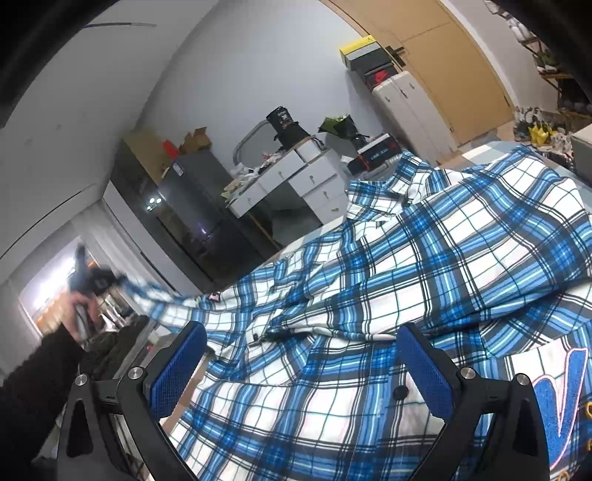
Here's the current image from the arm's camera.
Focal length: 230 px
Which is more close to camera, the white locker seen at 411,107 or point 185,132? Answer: the white locker seen at 411,107
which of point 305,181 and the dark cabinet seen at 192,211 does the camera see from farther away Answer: the dark cabinet seen at 192,211
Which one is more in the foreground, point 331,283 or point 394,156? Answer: point 331,283
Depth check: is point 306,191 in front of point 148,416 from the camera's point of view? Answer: no
